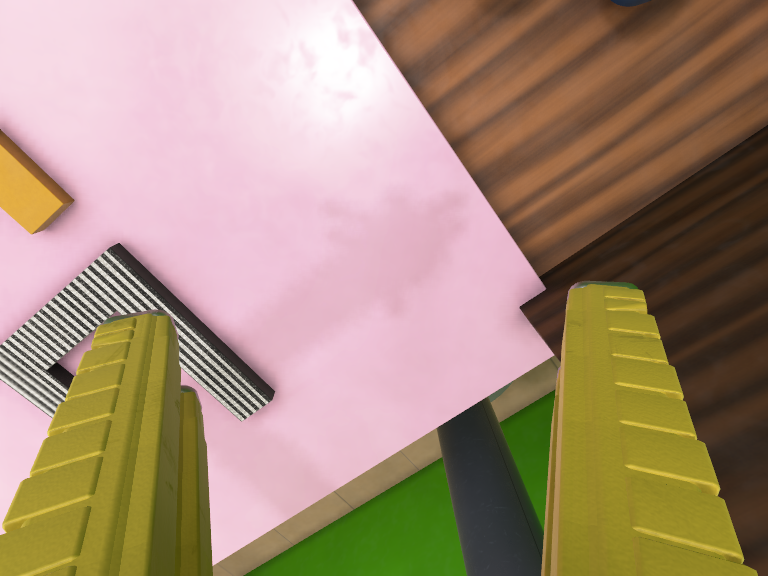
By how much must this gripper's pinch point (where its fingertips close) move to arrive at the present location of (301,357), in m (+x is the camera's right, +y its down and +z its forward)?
(-0.102, 0.068, 0.408)

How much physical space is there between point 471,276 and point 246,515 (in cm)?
49.7

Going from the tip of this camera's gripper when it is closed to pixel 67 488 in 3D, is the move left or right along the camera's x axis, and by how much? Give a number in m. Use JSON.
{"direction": "left", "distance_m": 0.051}

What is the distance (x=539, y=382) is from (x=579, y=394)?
5.036ft

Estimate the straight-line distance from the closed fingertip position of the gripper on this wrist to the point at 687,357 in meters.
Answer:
0.305

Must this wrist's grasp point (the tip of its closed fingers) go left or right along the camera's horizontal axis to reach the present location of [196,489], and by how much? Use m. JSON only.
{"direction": "left", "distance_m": 0.044}

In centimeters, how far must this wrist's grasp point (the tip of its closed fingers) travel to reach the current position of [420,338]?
40.8

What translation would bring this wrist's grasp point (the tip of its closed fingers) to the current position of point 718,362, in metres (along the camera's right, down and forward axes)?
(0.248, 0.033, 0.168)

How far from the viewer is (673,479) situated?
68mm

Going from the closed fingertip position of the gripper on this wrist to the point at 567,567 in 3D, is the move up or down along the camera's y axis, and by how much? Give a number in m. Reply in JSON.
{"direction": "down", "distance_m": 0.016}

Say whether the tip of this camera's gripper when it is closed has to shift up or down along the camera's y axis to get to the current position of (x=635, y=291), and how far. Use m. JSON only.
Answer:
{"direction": "up", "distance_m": 0.020}

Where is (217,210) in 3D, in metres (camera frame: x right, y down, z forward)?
(-0.186, -0.087, 0.480)

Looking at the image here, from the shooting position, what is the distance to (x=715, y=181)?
1.564 ft

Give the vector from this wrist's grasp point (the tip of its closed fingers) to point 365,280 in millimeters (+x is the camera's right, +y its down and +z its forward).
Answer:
(-18, -30, 371)

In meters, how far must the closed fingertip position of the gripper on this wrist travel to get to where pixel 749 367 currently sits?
0.299

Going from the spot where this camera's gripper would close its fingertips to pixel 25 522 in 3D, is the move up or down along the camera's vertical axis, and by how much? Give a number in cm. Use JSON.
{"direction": "down", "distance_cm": 1.7}

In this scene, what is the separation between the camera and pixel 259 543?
1764mm

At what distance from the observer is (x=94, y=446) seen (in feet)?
0.270

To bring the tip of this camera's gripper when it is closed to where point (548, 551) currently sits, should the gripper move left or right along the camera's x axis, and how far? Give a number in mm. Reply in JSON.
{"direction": "right", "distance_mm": 38}
